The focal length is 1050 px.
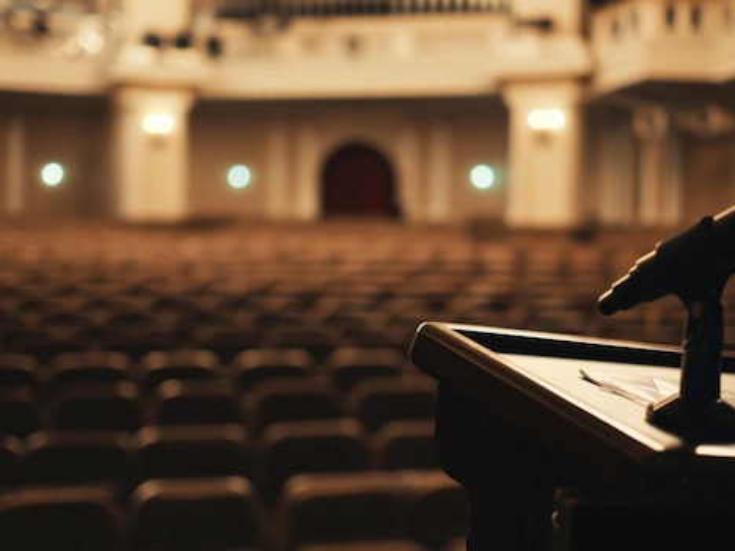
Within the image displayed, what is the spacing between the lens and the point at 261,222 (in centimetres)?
1886

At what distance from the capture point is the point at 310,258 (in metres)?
12.1

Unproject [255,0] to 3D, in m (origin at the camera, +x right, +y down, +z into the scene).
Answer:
(-2.24, -5.48, 20.98)

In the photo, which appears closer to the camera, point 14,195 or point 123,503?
point 123,503

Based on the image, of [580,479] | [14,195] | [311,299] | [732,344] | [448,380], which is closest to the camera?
[580,479]

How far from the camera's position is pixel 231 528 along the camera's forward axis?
322 centimetres

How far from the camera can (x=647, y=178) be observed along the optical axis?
18269 millimetres

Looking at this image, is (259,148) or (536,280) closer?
(536,280)

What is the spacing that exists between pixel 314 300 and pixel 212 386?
14.1 ft

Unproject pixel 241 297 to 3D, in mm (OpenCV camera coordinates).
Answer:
(-1087, 189, 9050)

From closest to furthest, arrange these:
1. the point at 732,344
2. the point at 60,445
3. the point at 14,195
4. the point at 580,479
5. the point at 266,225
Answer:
the point at 580,479
the point at 60,445
the point at 732,344
the point at 266,225
the point at 14,195

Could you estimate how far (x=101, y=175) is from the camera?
71.5 ft

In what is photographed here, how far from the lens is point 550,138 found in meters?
17.1

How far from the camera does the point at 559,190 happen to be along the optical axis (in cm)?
1714

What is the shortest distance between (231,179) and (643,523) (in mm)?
21095

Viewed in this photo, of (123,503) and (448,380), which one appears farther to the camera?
(123,503)

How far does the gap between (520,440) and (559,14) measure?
16858mm

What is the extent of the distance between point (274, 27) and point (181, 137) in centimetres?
344

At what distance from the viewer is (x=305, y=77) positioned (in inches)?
730

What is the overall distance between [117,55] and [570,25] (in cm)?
793

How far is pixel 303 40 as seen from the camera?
20267 millimetres

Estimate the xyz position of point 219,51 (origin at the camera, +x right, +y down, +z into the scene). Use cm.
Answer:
(-269, -407, 1908)

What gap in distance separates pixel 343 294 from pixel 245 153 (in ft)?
41.7
